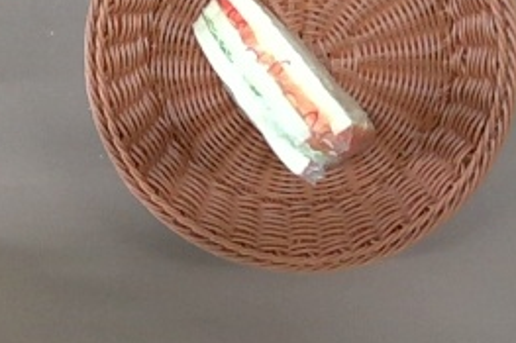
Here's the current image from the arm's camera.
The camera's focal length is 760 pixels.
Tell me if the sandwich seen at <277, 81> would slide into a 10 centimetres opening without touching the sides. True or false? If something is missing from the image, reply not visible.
True.
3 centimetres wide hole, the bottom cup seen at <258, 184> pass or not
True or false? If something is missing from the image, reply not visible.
not visible
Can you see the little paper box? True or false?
False.
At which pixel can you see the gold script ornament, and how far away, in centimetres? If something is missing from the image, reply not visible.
not visible
